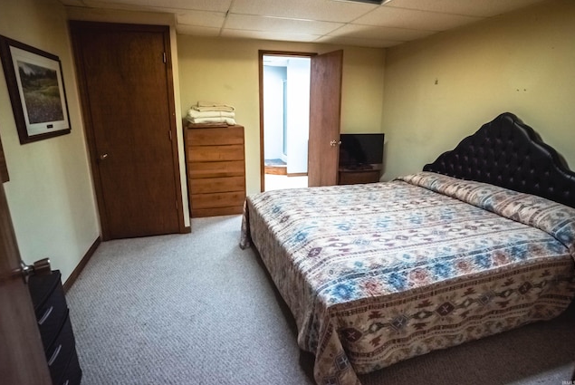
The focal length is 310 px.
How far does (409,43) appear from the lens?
3.89 metres

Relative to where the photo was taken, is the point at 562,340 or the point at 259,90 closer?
the point at 562,340

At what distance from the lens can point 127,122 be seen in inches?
120

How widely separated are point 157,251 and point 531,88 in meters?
3.60

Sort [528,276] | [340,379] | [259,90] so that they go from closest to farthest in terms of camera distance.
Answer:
[340,379]
[528,276]
[259,90]

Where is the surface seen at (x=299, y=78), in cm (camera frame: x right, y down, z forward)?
(23, -220, 595)

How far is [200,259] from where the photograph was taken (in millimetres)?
2840

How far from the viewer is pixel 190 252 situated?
2976 mm

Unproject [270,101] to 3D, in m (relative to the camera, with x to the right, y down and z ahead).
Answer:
(-0.40, -2.08, 7.12)

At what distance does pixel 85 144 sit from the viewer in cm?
298

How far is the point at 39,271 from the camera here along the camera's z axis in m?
0.73

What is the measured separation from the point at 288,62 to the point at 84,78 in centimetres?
380

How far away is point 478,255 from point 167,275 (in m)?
2.24

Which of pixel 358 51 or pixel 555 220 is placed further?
pixel 358 51

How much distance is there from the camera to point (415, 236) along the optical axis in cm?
190

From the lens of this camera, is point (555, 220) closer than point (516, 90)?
Yes

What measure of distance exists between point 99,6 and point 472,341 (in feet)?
12.4

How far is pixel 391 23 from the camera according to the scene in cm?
305

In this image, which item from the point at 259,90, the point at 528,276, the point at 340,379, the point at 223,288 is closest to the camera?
the point at 340,379

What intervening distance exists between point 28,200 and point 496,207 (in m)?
3.20

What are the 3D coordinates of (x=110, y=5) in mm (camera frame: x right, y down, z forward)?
(-1538, -1616, 2678)

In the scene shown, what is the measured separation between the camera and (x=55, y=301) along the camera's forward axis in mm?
1365

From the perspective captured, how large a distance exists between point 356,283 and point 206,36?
11.4 ft
